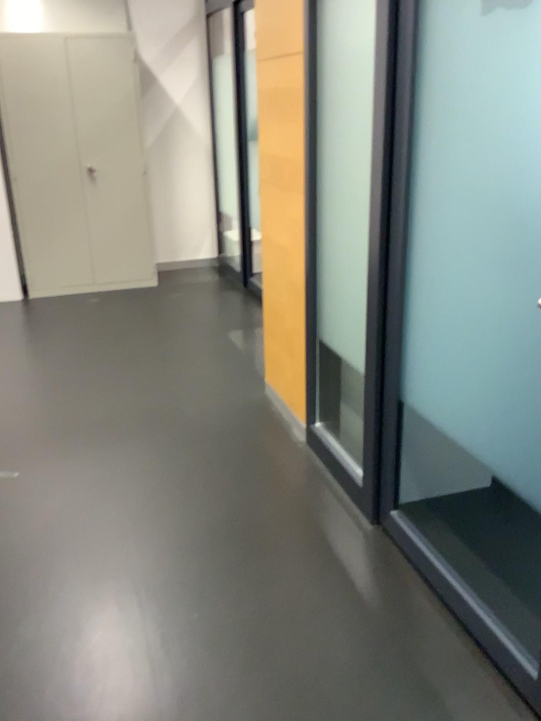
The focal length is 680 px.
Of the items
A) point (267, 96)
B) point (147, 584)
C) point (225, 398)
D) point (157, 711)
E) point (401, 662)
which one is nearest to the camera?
point (157, 711)

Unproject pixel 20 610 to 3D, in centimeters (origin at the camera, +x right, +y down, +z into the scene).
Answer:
(-74, 74, 205)

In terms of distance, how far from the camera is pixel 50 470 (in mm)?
2818

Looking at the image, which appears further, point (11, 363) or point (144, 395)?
point (11, 363)

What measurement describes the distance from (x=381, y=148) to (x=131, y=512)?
1.55m

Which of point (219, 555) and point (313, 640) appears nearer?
point (313, 640)

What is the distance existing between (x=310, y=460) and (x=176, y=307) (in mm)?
2336

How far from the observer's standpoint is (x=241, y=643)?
191cm

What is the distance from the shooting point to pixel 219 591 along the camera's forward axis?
6.96 ft

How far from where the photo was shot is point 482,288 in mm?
1671

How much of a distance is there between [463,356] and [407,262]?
0.38 meters

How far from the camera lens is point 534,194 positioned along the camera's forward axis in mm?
1430

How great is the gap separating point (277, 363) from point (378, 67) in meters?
1.62

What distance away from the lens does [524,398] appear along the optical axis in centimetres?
156

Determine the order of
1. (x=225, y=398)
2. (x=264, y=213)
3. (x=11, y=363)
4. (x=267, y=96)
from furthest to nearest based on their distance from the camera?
(x=11, y=363), (x=225, y=398), (x=264, y=213), (x=267, y=96)

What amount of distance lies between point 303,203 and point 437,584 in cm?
146

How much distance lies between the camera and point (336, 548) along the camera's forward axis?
2.31 meters

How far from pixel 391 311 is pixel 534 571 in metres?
0.95

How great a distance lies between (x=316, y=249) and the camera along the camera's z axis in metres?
2.70

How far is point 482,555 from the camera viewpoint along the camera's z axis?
2.28m

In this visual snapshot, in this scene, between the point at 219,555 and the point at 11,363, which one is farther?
the point at 11,363

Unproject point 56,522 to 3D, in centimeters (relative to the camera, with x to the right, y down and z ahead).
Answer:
(-77, 58, 247)

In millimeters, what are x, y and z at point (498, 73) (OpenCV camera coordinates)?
(512, -642, 1517)
